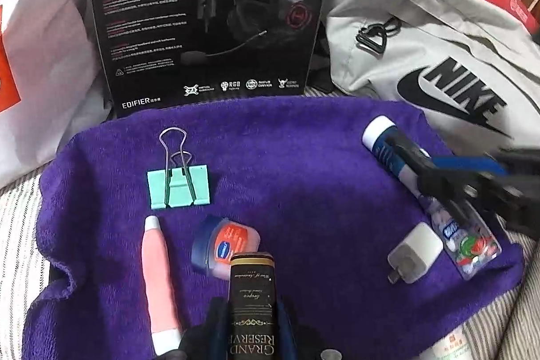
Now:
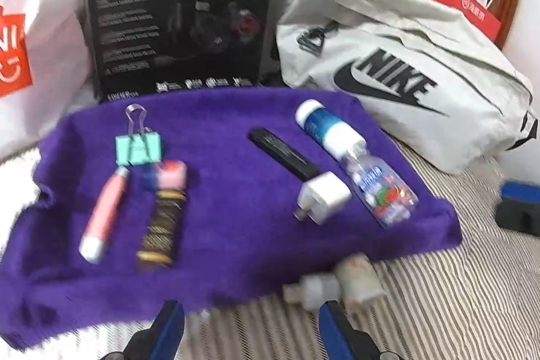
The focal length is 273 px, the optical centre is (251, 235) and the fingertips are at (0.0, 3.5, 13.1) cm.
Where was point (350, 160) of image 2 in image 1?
[433, 199]
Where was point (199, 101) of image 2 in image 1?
[248, 115]
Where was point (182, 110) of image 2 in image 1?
[227, 126]
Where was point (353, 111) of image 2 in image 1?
[420, 129]
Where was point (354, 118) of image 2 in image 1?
[423, 138]
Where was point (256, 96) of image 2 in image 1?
[314, 108]
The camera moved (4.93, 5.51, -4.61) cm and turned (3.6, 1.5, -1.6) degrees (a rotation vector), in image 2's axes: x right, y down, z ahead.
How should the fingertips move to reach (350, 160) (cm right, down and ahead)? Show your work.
Same point in image 1: (433, 199)
Lens distortion: too large to triangulate
Depth by eye ≈ 23.1 cm
Right of the camera ≈ 9.0 cm
Down from the camera ≈ -6.9 cm
Offset = (right, down, depth) − fingertips = (9.0, -6.9, 23.1) − (0.0, 3.5, 13.1) = (9.0, -10.4, 10.0) cm
Between the fingers? no
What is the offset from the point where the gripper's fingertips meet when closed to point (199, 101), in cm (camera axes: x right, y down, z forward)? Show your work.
Same point in image 1: (248, 115)
Lens distortion: too large to triangulate
Depth by eye ≈ 26.0 cm
Right of the camera ≈ -5.5 cm
Down from the camera ≈ -14.1 cm
Offset = (right, down, depth) − fingertips = (-5.5, -14.1, 26.0) − (0.0, 3.5, 13.1) = (-5.5, -17.6, 12.9) cm
Between the fingers? no
